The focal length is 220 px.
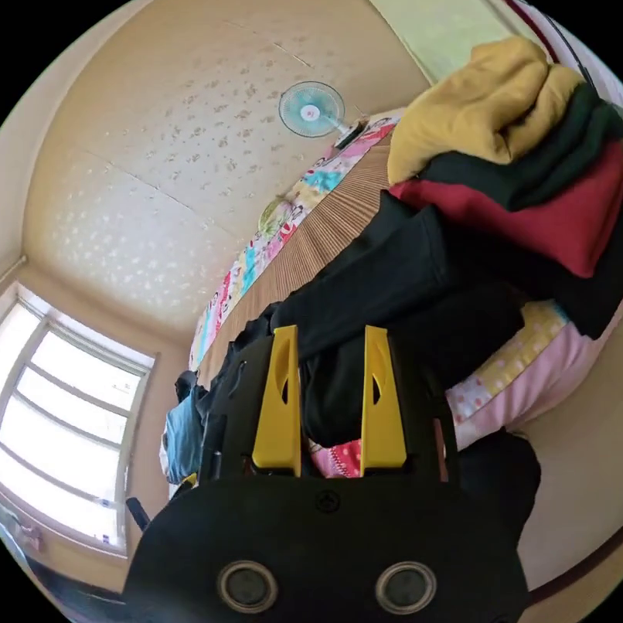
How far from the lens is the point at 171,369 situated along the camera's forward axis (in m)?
1.963

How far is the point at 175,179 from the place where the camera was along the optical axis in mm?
1360

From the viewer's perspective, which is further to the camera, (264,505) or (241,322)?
(241,322)

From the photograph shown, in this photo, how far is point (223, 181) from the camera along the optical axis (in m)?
1.450

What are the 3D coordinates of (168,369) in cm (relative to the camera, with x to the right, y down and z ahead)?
(-150.9, 56.1, 195.1)

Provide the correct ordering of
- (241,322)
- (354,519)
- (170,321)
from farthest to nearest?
1. (170,321)
2. (241,322)
3. (354,519)

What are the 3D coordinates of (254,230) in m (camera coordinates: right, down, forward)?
(-0.478, -0.678, 1.734)

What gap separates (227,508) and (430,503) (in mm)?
52

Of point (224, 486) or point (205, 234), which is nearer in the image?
point (224, 486)

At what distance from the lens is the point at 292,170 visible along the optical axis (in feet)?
4.815

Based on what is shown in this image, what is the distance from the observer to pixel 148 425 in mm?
1451

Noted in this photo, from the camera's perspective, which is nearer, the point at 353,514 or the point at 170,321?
the point at 353,514

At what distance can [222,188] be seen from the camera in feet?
4.883

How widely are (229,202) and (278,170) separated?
45.3 cm

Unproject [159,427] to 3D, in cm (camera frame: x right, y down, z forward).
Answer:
(-139.8, 98.6, 150.3)

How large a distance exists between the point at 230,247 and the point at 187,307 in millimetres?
822

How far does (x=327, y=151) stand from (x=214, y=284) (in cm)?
150.4

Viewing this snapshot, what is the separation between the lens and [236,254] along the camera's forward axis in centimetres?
184.6

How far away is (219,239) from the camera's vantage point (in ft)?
5.697

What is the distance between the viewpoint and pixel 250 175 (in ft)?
4.784

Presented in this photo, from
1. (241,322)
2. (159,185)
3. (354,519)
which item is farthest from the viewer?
(159,185)

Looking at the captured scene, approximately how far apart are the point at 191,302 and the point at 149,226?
854 mm

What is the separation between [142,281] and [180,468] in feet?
6.142
